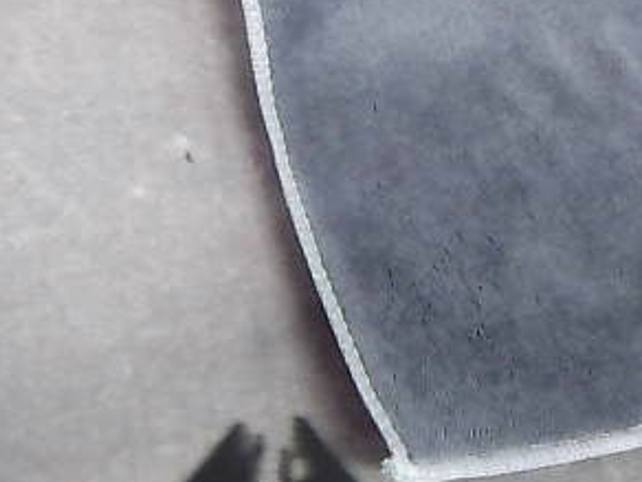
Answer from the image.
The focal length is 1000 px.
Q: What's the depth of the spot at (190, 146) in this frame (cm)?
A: 31.6
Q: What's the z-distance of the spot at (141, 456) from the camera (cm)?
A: 27.6
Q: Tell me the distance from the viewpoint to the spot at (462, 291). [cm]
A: 32.5
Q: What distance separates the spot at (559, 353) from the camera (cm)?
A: 32.9
